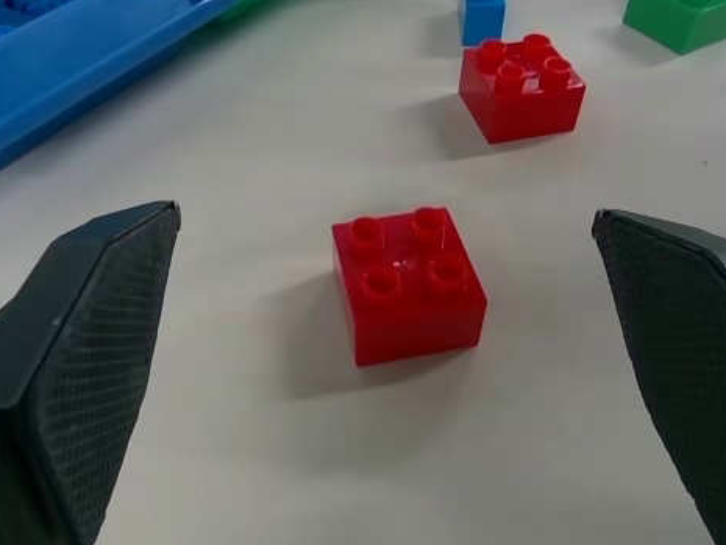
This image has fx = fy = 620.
Operator: The green block at [686, 7] stays put while the long red block at [416, 299] is moved to it. Is that move closer to the camera or farther from the camera?
Robot: farther
Operator: Looking at this image, is the long red block at [416, 299] too wide for a gripper whose fingers open to 1.6 cm? Write 1 for yes and 0 for no.
Robot: 1
Operator: Given that the green block at [686, 7] won't move, must the long red block at [416, 299] go left or right to reach it?
Robot: right
Operator: Should the long red block at [416, 299] go down or up in the frame in order to reach the green block at [686, 7]?
Robot: up
